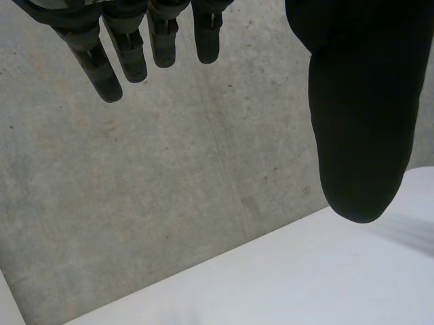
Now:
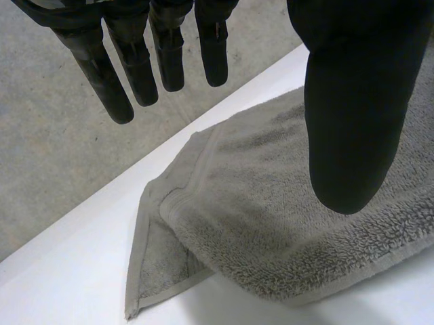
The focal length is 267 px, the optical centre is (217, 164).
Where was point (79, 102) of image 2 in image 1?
[165, 204]
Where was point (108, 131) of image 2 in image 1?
[179, 233]
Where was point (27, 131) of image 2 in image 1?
[117, 220]
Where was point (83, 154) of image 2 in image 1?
[152, 247]
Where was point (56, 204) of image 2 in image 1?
[115, 287]
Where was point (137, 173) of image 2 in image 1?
[193, 282]
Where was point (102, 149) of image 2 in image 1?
[169, 248]
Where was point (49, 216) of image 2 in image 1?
[106, 296]
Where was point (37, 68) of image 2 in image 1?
[143, 173]
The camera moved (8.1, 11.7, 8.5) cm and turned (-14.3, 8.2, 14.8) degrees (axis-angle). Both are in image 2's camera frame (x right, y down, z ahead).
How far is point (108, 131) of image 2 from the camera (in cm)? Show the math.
Same point in image 1: (179, 233)
Lens distortion: small
With the camera's turn undone = (179, 233) rotated by (14.3, -8.2, -14.8) degrees = (152, 179)
Parallax in y = 179 - 131 = 48 px
Pixels from centre = 179 - 164 = 15 px
Depth = (focal length * move down - pixels from centre * move ahead) / parallax = (267 * 11.7 - 15 * 8.5) / 48 = (3123.9 - 127.5) / 48 = 2996.4 / 48 = 62.4 cm
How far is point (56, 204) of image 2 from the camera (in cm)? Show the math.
Same point in image 1: (115, 287)
Lens distortion: small
With the camera's turn undone = (115, 287) rotated by (14.3, -8.2, -14.8) degrees = (107, 243)
Parallax in x = 107 - 56 = 51 px
Pixels from centre = 107 - 217 = -110 px
Depth = (focal length * move right - pixels from centre * move ahead) / parallax = (267 * 8.1 - (-110) * 8.5) / 51 = (2162.7 - (-935)) / 51 = 3097.7 / 51 = 60.7 cm
